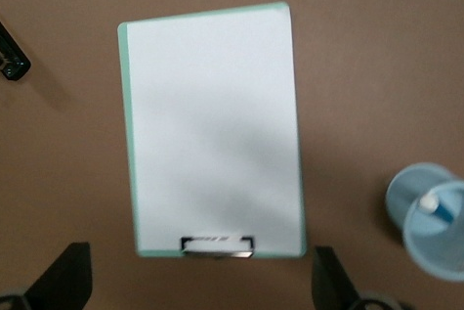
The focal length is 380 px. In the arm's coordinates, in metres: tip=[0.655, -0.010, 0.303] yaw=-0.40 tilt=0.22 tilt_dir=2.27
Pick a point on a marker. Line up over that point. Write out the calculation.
Marker: pixel (435, 206)
Where the gripper would land: (267, 161)
Offset right in the picture ≈ 0.153 m
Offset up in the picture ≈ -0.022 m
Picture right, in the arm's axes = (cos(yaw), sin(yaw)) = (cos(-0.40), sin(-0.40)) = (0.921, -0.389)
Picture up, in the arm's axes = (-sin(yaw), cos(yaw)) = (0.389, 0.921)
Move = offset right · picture right + offset up · picture up = 0.153 · (0.921, -0.389) + (-0.022) · (0.389, 0.921) = (0.132, -0.080) m
New position = tip + move = (0.655, -0.010) + (0.132, -0.080) = (0.787, -0.090) m
Length of the move = √(0.132² + (-0.080)²) = 0.154 m
Already lined up (within 0.02 m)? 0.154 ≥ 0.02, so no
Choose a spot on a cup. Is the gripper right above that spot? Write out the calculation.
Cup: pixel (462, 244)
Where the gripper would land: (267, 161)
Offset right in the picture ≈ 0.200 m
Offset up in the picture ≈ -0.076 m
Picture right, in the arm's axes = (cos(yaw), sin(yaw)) = (cos(-0.40), sin(-0.40)) = (0.921, -0.389)
Picture up, in the arm's axes = (-sin(yaw), cos(yaw)) = (0.389, 0.921)
Move = offset right · picture right + offset up · picture up = 0.200 · (0.921, -0.389) + (-0.076) · (0.389, 0.921) = (0.155, -0.148) m
New position = tip + move = (0.655, -0.010) + (0.155, -0.148) = (0.810, -0.158) m
Length of the move = √(0.155² + (-0.148)²) = 0.214 m
Lined up (within 0.02 m)? 0.214 ≥ 0.02, so no
